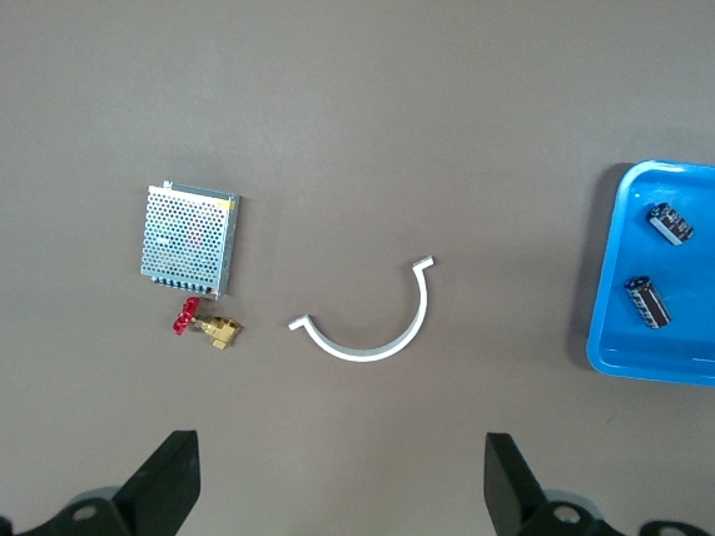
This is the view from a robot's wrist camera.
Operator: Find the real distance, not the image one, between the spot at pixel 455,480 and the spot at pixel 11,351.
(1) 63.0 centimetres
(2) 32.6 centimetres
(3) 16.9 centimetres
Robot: (1) 63.0 centimetres
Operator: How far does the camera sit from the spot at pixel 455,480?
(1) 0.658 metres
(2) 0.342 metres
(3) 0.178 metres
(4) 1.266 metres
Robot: (1) 0.658 metres
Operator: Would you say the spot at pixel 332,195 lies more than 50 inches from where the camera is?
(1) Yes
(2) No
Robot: (2) No
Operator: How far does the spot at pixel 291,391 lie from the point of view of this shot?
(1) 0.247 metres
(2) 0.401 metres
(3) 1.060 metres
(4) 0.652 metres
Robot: (4) 0.652 metres
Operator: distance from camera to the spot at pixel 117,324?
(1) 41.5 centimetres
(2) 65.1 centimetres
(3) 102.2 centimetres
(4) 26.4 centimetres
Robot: (2) 65.1 centimetres
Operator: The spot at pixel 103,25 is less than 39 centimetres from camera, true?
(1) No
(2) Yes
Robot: (1) No
